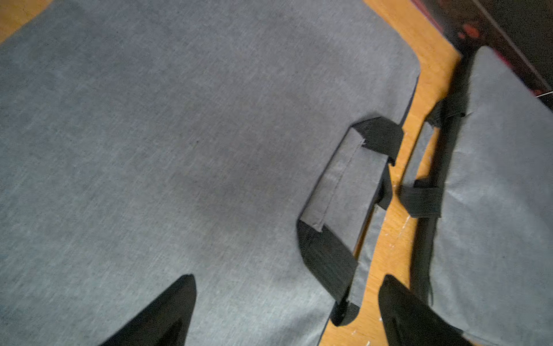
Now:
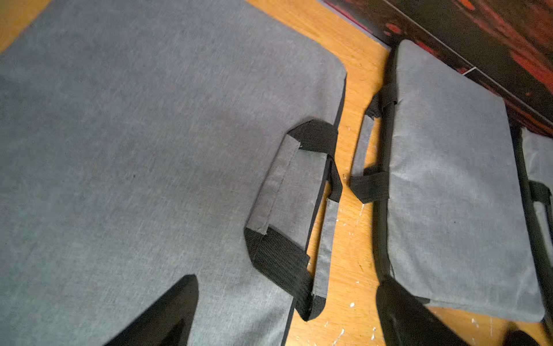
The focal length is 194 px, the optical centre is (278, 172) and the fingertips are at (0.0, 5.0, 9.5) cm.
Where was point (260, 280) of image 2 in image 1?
[307, 278]
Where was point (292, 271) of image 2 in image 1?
[340, 276]
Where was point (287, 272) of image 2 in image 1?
[335, 275]
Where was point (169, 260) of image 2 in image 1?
[221, 238]
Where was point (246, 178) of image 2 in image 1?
[306, 167]
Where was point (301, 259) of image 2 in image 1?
[350, 265]
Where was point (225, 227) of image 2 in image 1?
[279, 215]
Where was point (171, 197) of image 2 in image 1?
[231, 171]
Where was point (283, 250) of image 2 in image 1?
[334, 251]
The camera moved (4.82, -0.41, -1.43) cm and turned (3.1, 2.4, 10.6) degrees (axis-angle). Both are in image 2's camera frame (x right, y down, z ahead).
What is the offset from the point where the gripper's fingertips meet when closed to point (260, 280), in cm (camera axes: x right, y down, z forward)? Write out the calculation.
Same point in image 1: (307, 278)
Lens distortion: small
Corrected for the turn = (307, 278) rotated by (-3.1, -2.4, -10.6) degrees = (320, 284)
Parallax in x = 320 - 260 = 60 px
Pixels from centre = 320 - 278 = 42 px
Depth = (focal length * move right - pixels from centre * move ahead) / parallax = (194 * 4.82 - 42 * (-1.43)) / 60 = (935.08 - (-60.06)) / 60 = 995.14 / 60 = 16.6 cm
Right of the camera ≈ -1.6 cm
Down from the camera ≈ 8.6 cm
From the fingertips = (right, down, depth) - fingertips = (-1.6, 8.6, 16.6) - (0.0, 5.0, 9.5) = (-1.6, 3.6, 7.1) cm
Is that point where the fingertips would close? no
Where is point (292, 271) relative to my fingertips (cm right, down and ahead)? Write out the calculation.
Same point in image 1: (340, 276)
Lens distortion: small
Corrected for the turn = (340, 276) rotated by (-3.1, -2.4, -10.6) degrees = (352, 275)
Parallax in x = 352 - 292 = 60 px
Pixels from centre = 352 - 278 = 74 px
Depth = (focal length * move right - pixels from centre * move ahead) / parallax = (194 * 4.82 - 74 * (-1.43)) / 60 = (935.08 - (-105.82)) / 60 = 1040.9 / 60 = 17.3 cm
Right of the camera ≈ 1.2 cm
Down from the camera ≈ 8.3 cm
From the fingertips = (right, down, depth) - fingertips = (1.2, 8.3, 17.3) - (0.0, 5.0, 9.5) = (1.2, 3.3, 7.8) cm
Is that point where the fingertips would close? no
